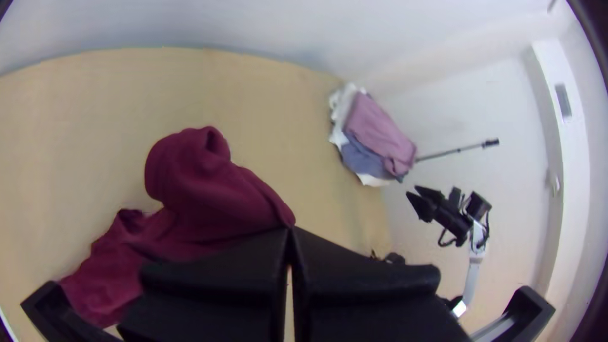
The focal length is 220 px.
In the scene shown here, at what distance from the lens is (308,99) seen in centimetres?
62.0

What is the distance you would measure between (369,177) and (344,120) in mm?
200

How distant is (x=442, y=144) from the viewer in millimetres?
1505

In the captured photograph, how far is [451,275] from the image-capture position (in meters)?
1.226

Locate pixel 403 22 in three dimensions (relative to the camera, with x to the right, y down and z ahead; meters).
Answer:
(0.401, -0.535, 0.548)

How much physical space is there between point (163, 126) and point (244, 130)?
171 mm

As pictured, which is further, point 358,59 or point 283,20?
point 358,59

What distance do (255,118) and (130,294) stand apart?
419mm

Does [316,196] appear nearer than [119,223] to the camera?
No

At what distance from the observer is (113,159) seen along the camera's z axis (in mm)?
266

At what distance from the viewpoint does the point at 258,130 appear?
0.474 meters

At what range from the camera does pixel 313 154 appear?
586mm

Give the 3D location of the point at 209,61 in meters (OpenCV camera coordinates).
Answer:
(-0.175, -0.254, 0.417)

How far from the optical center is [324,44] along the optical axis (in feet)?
2.076

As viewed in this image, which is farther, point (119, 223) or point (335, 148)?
point (335, 148)

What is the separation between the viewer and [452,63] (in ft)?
3.517

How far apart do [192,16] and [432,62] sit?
1361 millimetres

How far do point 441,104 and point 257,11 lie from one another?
177.1 centimetres

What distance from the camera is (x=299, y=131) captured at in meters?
0.566

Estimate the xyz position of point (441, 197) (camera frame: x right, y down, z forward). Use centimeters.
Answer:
(41.4, 6.0, 48.8)

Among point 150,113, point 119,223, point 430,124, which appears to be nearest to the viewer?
point 119,223

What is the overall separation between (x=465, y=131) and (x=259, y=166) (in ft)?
5.875

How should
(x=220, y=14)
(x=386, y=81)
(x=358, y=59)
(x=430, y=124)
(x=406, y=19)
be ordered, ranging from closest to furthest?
(x=220, y=14) → (x=406, y=19) → (x=358, y=59) → (x=386, y=81) → (x=430, y=124)
